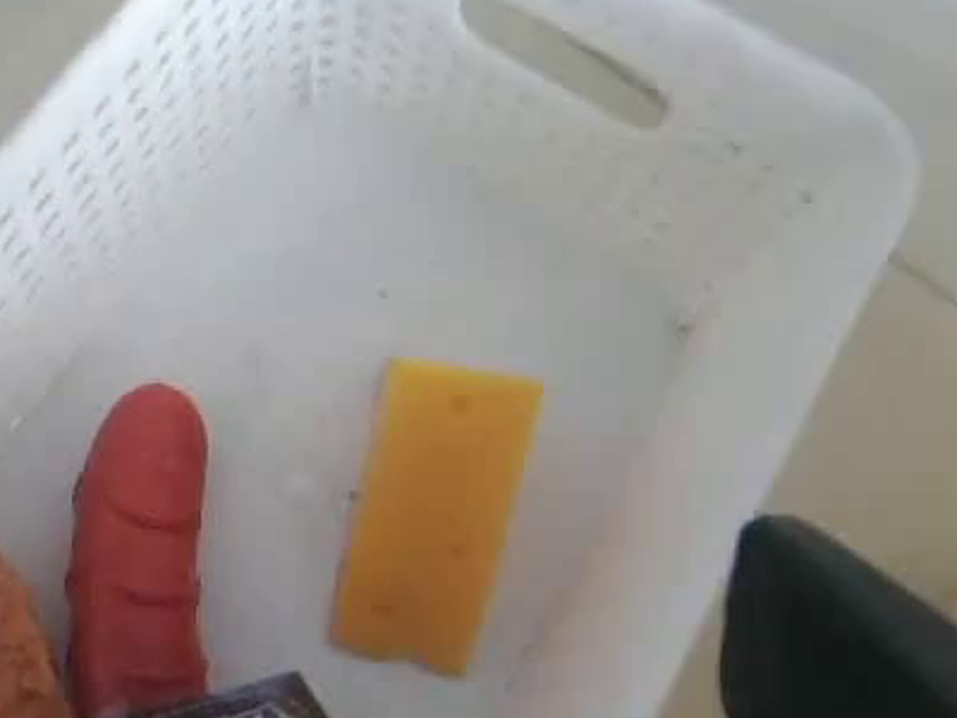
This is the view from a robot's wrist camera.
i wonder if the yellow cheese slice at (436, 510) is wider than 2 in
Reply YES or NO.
NO.
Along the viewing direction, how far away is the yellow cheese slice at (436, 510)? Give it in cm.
I'd estimate 25.1 cm.
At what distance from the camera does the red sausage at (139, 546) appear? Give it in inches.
Its depth is about 9.7 in.
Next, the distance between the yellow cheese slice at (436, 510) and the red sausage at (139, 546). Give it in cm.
Around 6.3 cm.
